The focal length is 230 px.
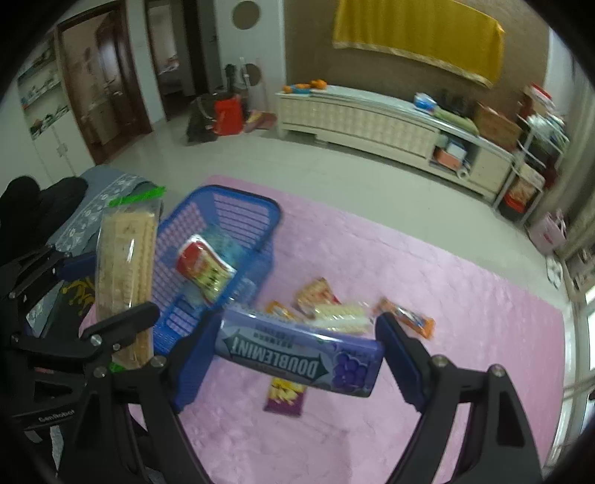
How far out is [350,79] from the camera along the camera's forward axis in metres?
1.291

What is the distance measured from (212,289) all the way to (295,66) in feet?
6.138

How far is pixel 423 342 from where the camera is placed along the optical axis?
0.289m

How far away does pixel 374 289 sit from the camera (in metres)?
0.345

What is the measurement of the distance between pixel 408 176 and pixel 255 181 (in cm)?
94.9

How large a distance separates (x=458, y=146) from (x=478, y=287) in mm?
1205

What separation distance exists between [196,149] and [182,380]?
6.222 feet

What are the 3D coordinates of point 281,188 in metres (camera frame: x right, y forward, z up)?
(-0.101, 1.196, 0.353)

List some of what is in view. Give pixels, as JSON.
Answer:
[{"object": "green-edged pack", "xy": [124, 275]}]

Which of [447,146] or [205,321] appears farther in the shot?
[447,146]

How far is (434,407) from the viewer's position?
49 mm

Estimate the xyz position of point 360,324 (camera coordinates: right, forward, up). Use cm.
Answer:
(8.8, 31.2, -10.2)

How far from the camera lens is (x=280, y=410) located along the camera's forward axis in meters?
0.238

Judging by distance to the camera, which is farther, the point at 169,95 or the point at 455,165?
the point at 169,95

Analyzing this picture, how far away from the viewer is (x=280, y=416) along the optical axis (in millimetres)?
235

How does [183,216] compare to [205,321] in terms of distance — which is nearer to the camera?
[205,321]

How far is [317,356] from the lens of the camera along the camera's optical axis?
0.090m

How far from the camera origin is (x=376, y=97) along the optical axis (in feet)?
3.827
